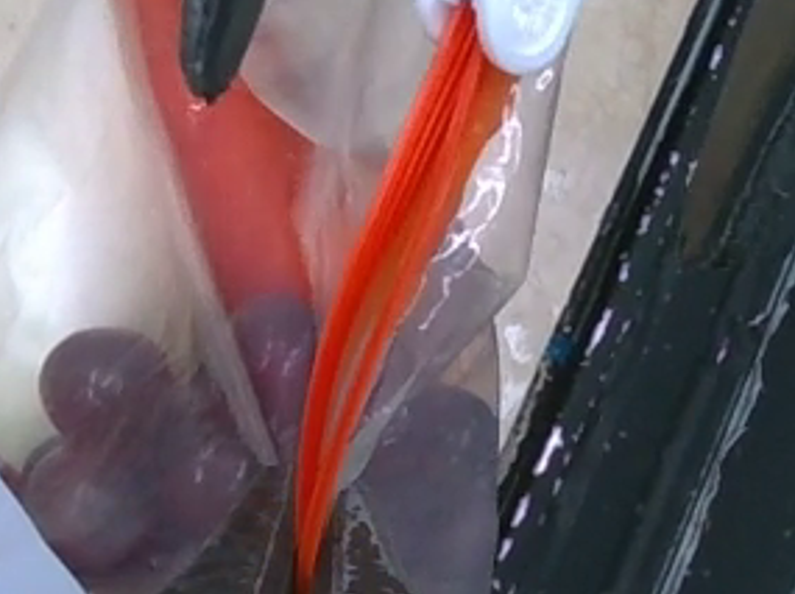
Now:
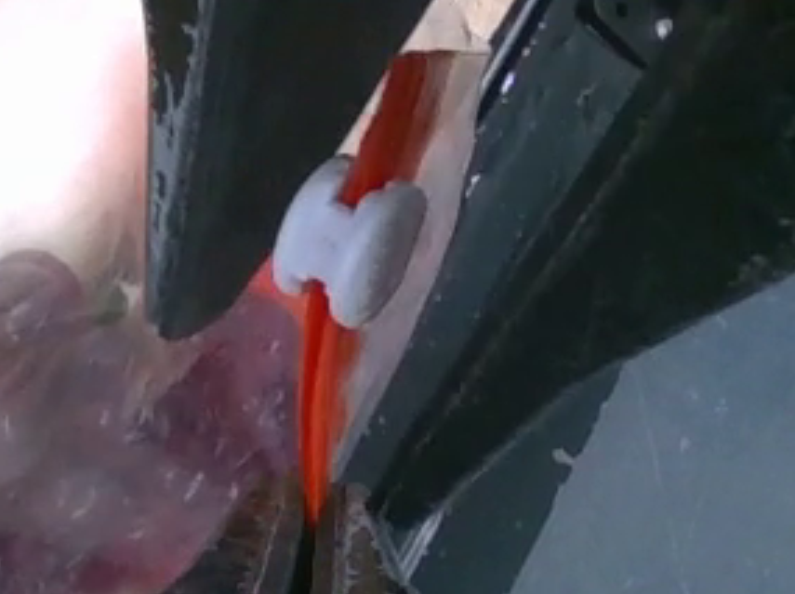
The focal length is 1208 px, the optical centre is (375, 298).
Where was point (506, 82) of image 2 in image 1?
[714, 57]
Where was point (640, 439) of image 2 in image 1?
out of view
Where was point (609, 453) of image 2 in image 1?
out of view
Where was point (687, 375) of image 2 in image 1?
out of view
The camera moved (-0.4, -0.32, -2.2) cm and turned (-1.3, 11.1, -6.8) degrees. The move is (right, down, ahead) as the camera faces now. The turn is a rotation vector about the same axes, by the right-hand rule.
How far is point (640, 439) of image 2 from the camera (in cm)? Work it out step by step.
In image 1: out of view, so can't triangulate
Estimated depth ~ 51.3 cm
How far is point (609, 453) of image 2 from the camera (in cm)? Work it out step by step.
In image 1: out of view, so can't triangulate
Estimated depth ~ 50.5 cm
